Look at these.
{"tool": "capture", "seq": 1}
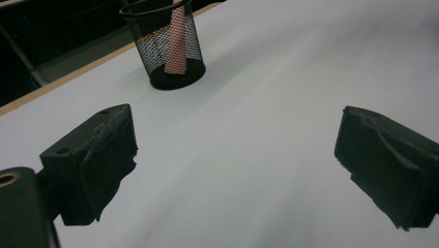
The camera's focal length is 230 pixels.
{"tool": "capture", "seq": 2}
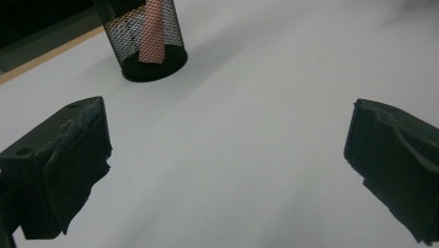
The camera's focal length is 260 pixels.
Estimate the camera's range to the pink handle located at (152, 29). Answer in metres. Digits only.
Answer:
0.266
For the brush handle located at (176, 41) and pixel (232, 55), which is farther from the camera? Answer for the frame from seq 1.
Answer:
pixel (232, 55)
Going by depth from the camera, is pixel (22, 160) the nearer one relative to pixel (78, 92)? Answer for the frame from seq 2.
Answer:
yep
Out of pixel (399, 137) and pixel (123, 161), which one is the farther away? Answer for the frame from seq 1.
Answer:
pixel (123, 161)
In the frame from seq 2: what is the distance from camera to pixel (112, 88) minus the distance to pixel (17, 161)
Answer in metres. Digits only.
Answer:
0.236
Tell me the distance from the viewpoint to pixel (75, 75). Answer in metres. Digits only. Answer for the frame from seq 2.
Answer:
0.339
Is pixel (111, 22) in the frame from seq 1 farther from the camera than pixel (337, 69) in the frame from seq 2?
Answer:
yep
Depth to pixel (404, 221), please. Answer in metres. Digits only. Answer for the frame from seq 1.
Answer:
0.063
